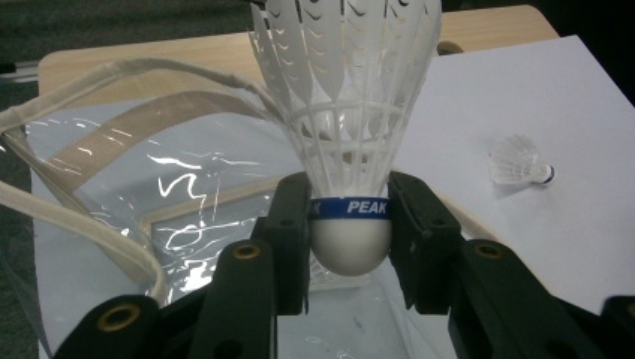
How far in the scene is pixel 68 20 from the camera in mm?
1143

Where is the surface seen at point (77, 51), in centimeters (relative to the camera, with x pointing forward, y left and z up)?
(38.9, 29.1, 15.5)

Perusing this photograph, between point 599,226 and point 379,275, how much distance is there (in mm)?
306

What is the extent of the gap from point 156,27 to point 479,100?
120.8cm

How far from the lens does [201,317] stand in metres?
0.053

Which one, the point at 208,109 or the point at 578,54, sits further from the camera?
the point at 578,54

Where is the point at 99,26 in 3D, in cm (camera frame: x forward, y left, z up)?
(115.7, 78.3, 55.2)

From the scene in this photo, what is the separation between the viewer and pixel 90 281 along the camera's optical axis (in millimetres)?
285

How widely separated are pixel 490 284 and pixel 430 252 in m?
0.016

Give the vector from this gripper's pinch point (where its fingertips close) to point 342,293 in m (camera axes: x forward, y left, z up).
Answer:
(0.199, -0.014, -0.103)

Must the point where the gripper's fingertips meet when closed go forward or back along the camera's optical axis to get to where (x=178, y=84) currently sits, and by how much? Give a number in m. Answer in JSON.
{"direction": "forward", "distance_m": 0.124}

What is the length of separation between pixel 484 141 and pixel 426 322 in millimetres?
246

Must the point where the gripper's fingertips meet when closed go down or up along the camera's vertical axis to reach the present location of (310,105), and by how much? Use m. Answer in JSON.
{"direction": "up", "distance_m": 0.027}

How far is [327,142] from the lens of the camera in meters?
0.088

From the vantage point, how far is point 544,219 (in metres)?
0.395

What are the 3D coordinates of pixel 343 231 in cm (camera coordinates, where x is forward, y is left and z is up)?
(8.7, -0.7, -1.4)

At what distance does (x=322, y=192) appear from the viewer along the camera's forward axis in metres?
0.092

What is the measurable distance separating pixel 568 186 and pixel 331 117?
46.9cm

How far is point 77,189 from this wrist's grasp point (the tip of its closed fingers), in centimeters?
20.2

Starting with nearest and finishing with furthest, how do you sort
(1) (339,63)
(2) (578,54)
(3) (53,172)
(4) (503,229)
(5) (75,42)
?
(1) (339,63) < (3) (53,172) < (4) (503,229) < (2) (578,54) < (5) (75,42)

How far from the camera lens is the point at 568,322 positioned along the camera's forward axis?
5.3cm

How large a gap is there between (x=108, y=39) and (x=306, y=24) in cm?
137.3

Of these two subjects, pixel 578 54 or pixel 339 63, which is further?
pixel 578 54

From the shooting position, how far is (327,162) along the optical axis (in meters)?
0.089

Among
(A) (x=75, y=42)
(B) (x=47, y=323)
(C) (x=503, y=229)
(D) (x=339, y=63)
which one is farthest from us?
(A) (x=75, y=42)

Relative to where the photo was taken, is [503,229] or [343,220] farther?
[503,229]

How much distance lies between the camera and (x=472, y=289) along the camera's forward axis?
6.4 cm
